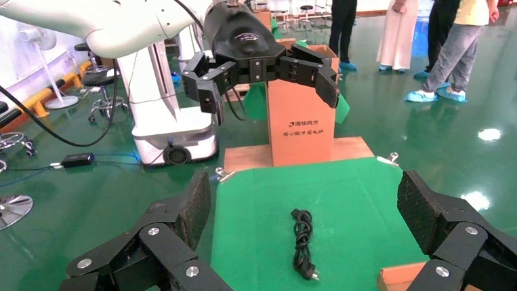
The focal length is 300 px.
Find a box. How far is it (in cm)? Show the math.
Position in the image: (300, 115)
Edges: (269, 123), (334, 120)
Span in pixels = √((334 − 269)² + (123 − 120)²) = 65 px
Actual span ≈ 45.2 cm
Depth = focal length × actual span ÷ span in pixels = 300 × 45.2 ÷ 65 = 208.6 cm
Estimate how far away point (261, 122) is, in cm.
288.8
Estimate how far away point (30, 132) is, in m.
2.87
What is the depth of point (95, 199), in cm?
197.7
